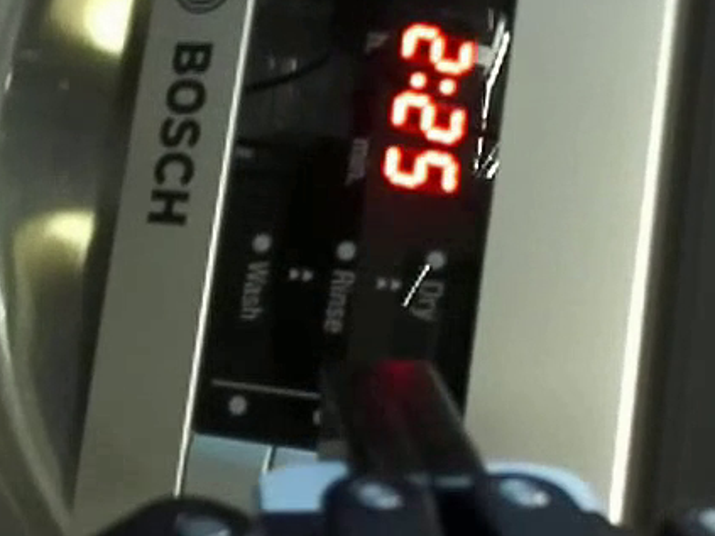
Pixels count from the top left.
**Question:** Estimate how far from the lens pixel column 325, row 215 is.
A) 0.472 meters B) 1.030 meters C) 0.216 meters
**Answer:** C

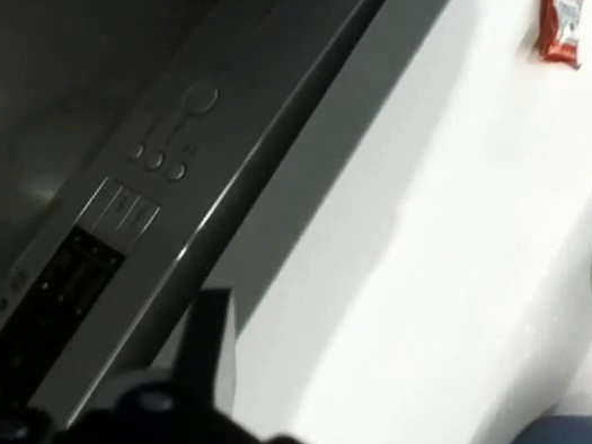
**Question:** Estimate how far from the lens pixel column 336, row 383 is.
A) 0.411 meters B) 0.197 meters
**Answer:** A

